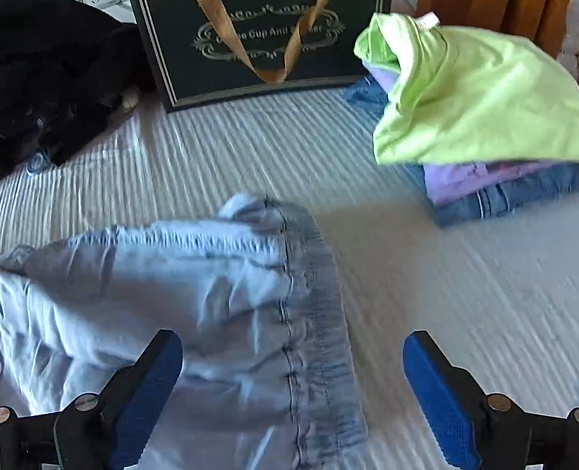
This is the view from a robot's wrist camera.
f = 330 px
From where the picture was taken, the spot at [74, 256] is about 9.1 inches away.
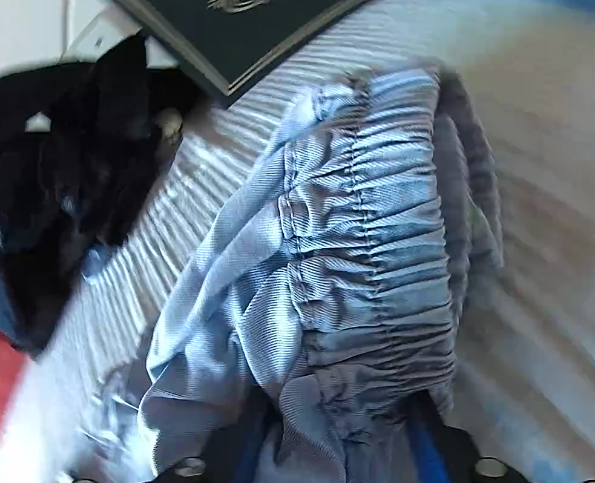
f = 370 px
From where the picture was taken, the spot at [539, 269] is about 4.8 inches away.
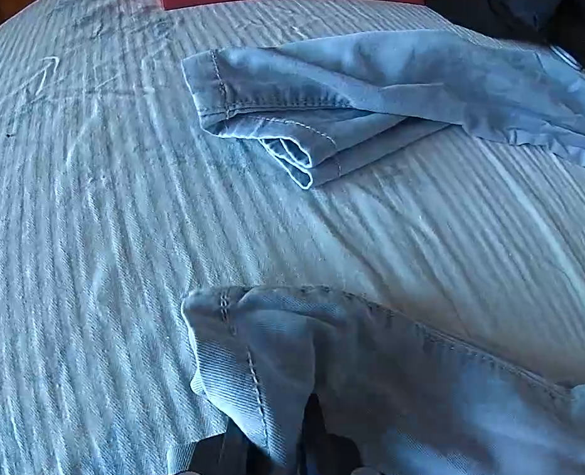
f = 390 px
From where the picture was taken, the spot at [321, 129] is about 6.8 inches away.
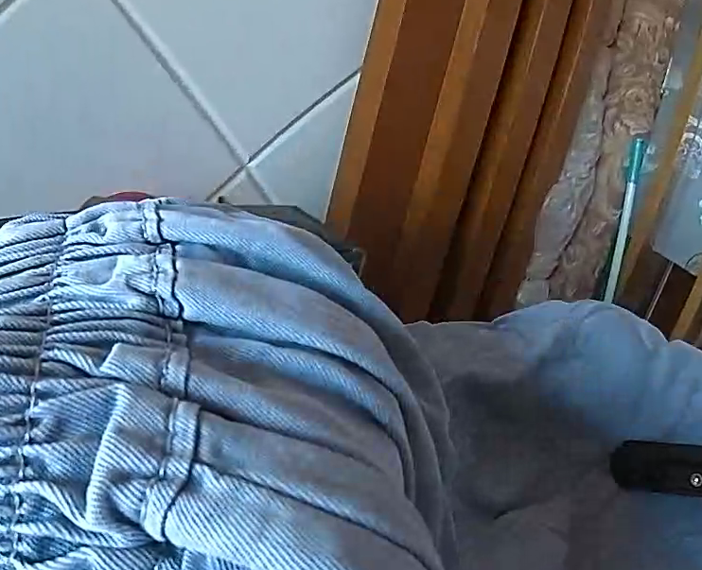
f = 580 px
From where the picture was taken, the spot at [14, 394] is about 3.4 inches away.
